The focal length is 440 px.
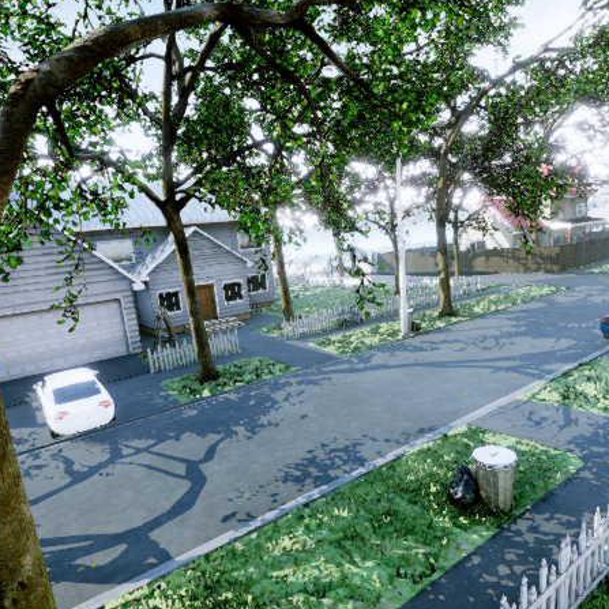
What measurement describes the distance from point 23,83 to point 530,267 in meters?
41.8

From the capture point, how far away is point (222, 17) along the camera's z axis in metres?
5.10

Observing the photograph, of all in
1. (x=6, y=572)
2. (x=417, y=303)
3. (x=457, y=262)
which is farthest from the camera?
(x=457, y=262)

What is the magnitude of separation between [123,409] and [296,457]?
6.93 meters

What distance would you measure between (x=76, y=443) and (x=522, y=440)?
442 inches

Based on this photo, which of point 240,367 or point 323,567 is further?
point 240,367

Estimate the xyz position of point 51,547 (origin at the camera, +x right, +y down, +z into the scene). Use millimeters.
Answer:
(-4456, 4269, 7198)

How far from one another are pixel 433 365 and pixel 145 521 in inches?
431

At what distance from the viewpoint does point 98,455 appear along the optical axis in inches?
418

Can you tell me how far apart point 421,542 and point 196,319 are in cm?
1097

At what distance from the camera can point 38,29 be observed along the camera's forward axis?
11.0 m

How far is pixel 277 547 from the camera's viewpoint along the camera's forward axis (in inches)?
265

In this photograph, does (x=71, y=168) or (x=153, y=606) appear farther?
(x=71, y=168)

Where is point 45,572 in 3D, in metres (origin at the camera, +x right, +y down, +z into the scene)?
(-2.53, 2.62, 3.97)

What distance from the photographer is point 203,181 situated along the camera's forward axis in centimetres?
1204

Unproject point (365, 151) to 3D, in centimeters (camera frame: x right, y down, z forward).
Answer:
(339, -841, 2533)

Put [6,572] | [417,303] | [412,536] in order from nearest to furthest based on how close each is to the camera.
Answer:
[6,572] < [412,536] < [417,303]

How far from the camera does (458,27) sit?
20315mm

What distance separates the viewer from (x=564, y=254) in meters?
37.5

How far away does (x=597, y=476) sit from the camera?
25.6 feet

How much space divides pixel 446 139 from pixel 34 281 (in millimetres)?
19329

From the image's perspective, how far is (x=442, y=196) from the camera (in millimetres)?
22341

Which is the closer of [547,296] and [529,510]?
[529,510]
